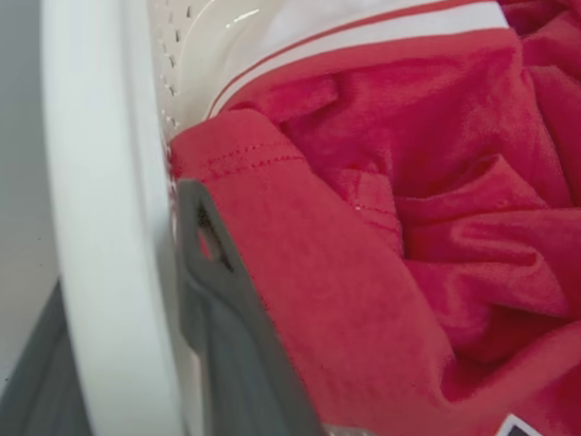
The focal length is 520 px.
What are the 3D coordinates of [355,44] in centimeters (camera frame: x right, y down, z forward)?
(2.1, -5.7, 17.8)

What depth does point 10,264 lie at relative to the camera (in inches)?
12.25

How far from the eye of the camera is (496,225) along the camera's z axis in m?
0.194

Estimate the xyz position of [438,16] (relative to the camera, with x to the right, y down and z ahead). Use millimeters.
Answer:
(47, -66, 181)

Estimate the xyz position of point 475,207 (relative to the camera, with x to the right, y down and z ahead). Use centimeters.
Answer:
(6.2, -0.4, 20.4)

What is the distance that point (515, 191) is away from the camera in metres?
0.202

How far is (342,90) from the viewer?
0.186 metres

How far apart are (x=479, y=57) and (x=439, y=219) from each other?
56 millimetres

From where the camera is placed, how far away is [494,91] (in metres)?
0.196

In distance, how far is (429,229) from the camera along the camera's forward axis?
197 mm

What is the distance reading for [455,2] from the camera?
0.182 meters

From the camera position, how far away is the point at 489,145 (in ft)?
0.675

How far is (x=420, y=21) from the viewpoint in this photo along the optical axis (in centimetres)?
18.1

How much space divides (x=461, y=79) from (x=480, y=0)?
0.084ft

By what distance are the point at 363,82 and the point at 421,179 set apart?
47 mm

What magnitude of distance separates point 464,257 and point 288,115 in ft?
0.243

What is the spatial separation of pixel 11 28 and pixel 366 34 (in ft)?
0.847

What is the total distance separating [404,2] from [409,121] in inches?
1.57
